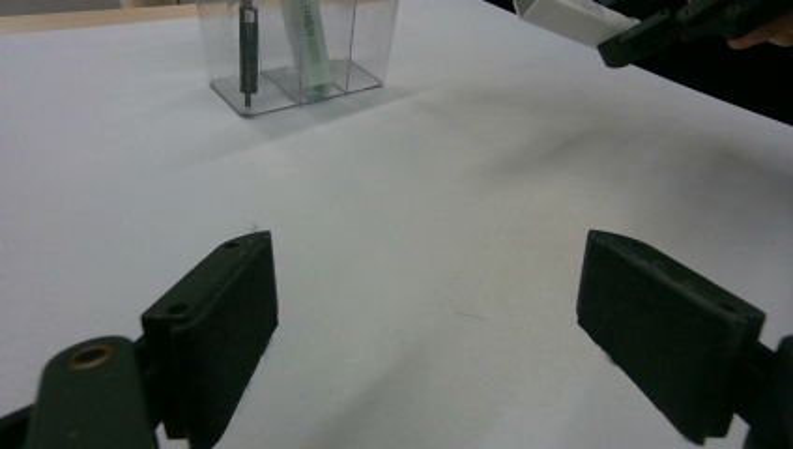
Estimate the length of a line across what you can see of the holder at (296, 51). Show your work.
True size ≈ 13.2 cm
Edge pixels: (206, 57), (388, 57)
Apparent size = 388 − 206 = 182 px
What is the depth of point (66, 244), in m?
0.175
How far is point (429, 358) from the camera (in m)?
0.166
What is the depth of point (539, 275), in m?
0.212
